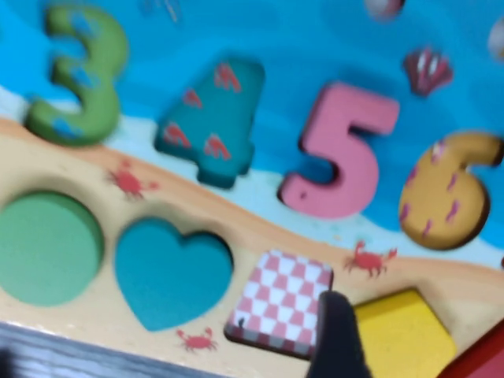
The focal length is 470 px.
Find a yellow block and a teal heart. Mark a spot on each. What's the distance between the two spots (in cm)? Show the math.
Yellow block: pixel (406, 342), depth ~ 13.5 cm
Teal heart: pixel (174, 276), depth ~ 12.1 cm
Offset across the image ~ 6.7 cm
Depth offset = 13.5 - 12.1 = 1.4 cm
Straight-line distance = sqrt(offset across the image**2 + depth offset**2) = sqrt(6.7**2 + 1.4**2) = 6.8 cm
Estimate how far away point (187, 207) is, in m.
0.123
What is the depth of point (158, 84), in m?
0.116
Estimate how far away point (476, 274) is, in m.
0.133
